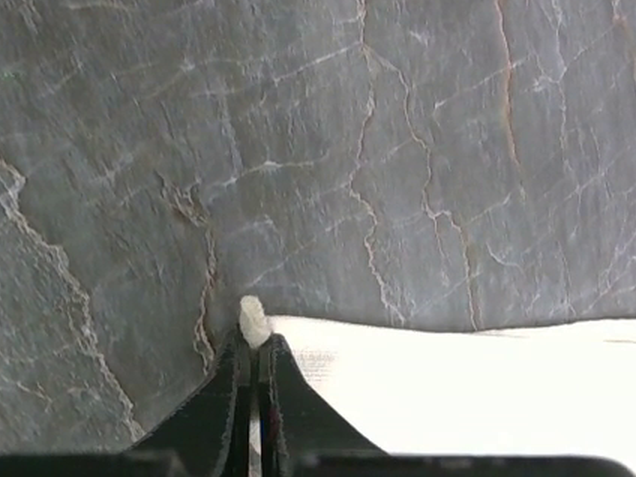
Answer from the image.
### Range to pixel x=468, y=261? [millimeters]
197 millimeters

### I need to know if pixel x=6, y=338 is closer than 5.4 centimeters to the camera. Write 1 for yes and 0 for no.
0

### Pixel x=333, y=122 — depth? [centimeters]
16.3 centimeters

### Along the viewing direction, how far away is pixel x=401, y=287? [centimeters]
18.2 centimeters

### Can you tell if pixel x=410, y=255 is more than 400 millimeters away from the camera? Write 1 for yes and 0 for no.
0

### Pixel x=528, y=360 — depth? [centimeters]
21.5 centimeters

